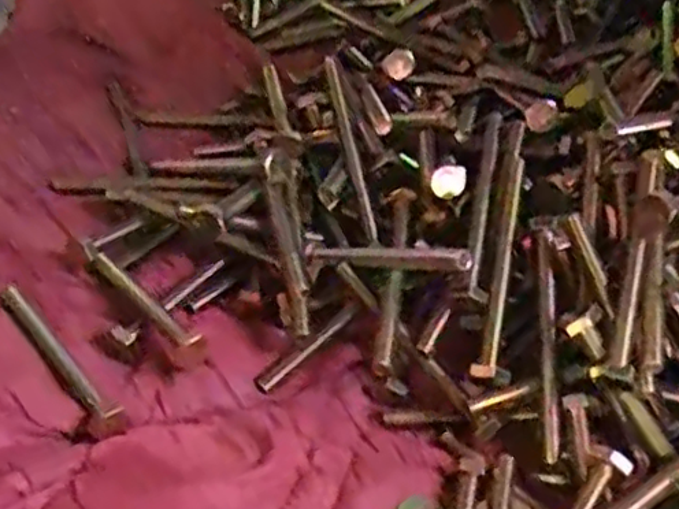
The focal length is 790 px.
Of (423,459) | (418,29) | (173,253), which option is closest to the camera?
(423,459)

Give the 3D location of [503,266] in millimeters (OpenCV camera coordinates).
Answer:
(72, 5, 346)

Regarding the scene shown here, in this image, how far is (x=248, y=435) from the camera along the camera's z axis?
327mm

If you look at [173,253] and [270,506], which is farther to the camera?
[173,253]

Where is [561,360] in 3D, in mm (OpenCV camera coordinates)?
(95, 45, 332)

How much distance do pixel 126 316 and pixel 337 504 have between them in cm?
13.4

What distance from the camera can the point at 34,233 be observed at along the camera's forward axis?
404 mm

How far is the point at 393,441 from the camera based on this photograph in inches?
13.20

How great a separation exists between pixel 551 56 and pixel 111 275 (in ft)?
0.972

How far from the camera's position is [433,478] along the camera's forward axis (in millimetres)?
323

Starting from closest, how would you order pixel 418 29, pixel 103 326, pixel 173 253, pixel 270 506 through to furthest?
pixel 270 506
pixel 103 326
pixel 173 253
pixel 418 29

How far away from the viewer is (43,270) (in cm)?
38.9

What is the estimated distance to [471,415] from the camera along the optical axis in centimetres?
33.0

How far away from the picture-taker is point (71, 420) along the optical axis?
1.048 feet

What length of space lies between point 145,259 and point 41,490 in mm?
133

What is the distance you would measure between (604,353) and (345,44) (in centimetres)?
28.7

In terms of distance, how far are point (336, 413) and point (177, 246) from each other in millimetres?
124

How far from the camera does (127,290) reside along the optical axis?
1.242ft

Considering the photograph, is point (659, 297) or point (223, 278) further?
point (223, 278)

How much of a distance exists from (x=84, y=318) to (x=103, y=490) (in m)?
0.096

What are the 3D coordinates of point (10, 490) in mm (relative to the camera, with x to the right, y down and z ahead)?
(-124, 89, 296)

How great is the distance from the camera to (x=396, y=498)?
315mm

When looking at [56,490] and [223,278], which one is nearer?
[56,490]
